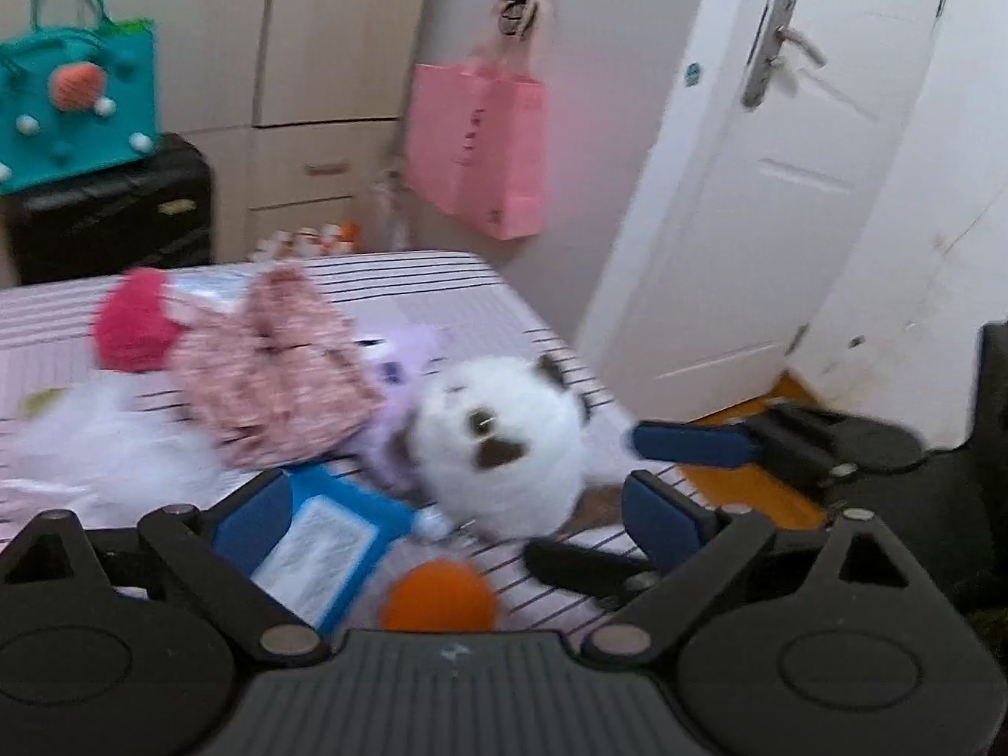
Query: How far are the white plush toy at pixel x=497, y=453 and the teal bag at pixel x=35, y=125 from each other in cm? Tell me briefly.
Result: That's roughly 78.5 cm.
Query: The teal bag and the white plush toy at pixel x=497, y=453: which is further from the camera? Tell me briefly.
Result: The teal bag is more distant.
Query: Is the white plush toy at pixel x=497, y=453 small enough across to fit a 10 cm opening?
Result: Yes.
